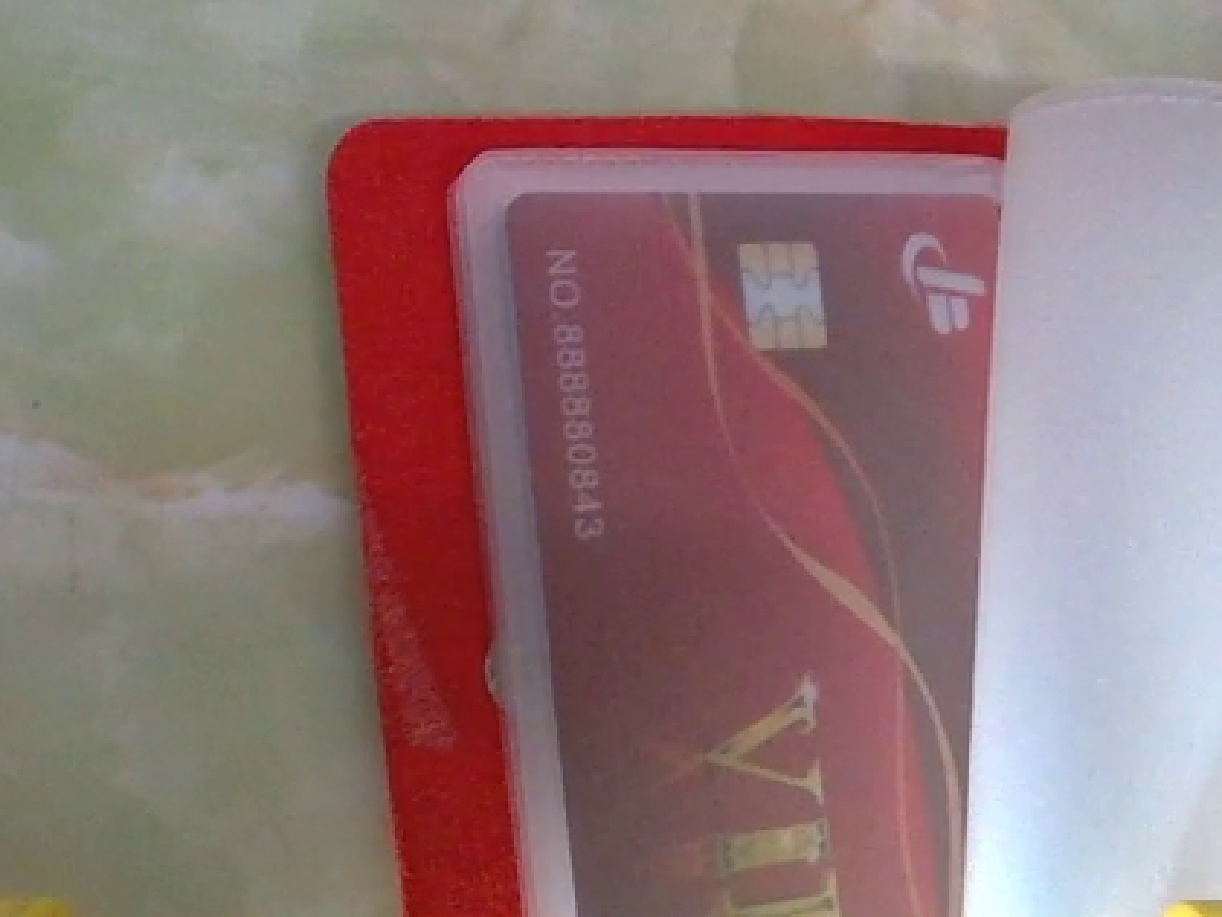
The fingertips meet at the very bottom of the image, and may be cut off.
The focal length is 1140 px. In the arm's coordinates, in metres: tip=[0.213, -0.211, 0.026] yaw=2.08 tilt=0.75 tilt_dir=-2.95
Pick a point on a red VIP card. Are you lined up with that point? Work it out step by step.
Red VIP card: pixel (744, 680)
Where the gripper would land if it went straight down: (579, 876)
Offset right in the picture ≈ 0.015 m
Offset up in the picture ≈ 0.019 m
Picture right, in the arm's axes = (cos(yaw), sin(yaw)) = (cos(2.08), sin(2.08)) = (-0.487, 0.873)
Picture up, in the arm's axes = (-sin(yaw), cos(yaw)) = (-0.873, -0.487)
Move = offset right · picture right + offset up · picture up = 0.015 · (-0.487, 0.873) + 0.019 · (-0.873, -0.487) = (-0.024, 0.004) m
Target = tip + move = (0.213, -0.211) + (-0.024, 0.004) = (0.189, -0.207) m
Distance to move = √((-0.024)² + 0.004²) = 0.024 m
Lined up (within 0.02 m)? 0.024 ≥ 0.02, so no
